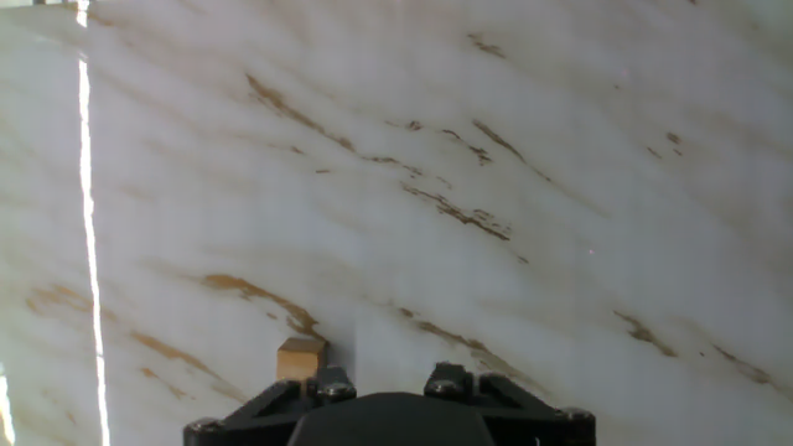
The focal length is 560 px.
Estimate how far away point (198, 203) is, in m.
0.427
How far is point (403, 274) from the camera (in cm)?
42.2
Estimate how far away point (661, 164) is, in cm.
40.4
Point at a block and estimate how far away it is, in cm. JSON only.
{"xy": [301, 352], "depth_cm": 40.3}
